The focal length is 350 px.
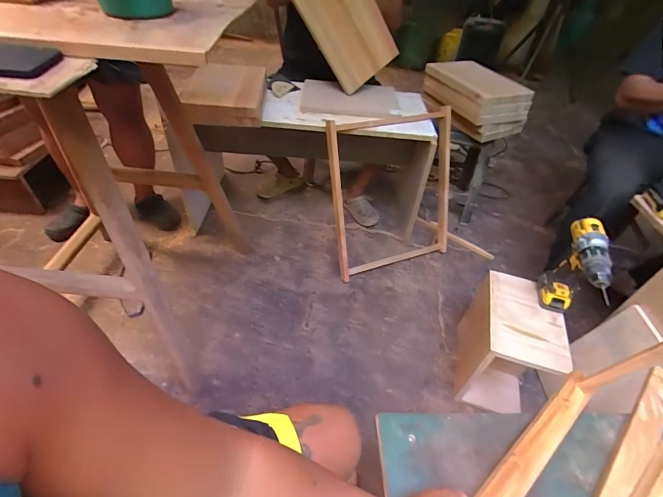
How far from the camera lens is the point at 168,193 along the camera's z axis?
1.512 meters

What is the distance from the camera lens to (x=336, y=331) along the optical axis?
46.95 inches

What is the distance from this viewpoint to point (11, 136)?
4.245ft

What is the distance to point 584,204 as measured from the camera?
1.091 m

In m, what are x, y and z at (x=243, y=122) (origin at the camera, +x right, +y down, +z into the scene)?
(-0.274, -0.392, 1.079)

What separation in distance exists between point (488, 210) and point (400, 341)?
34.68 inches

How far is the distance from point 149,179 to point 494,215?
147.9 centimetres

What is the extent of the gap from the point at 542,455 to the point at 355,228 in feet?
3.707

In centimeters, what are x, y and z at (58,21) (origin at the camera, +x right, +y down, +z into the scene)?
(-47.9, -39.9, 60.9)

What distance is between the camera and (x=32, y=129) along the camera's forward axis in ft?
4.231

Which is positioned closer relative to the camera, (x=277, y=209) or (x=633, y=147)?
(x=633, y=147)

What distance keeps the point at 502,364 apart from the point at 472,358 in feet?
0.301

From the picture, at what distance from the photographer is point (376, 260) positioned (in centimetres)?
138.3

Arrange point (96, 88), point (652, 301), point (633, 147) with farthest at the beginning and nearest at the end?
point (96, 88) → point (633, 147) → point (652, 301)

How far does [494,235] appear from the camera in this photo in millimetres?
1606

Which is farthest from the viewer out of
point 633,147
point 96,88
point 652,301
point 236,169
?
point 236,169

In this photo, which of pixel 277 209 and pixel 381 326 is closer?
pixel 381 326

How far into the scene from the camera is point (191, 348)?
1089 millimetres

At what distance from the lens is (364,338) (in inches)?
46.23

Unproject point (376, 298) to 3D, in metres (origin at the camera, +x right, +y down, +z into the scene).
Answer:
(0.170, 0.191, 1.314)

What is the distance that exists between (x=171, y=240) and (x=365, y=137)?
890mm

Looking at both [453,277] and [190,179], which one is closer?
[190,179]

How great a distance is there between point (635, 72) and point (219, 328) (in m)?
1.512
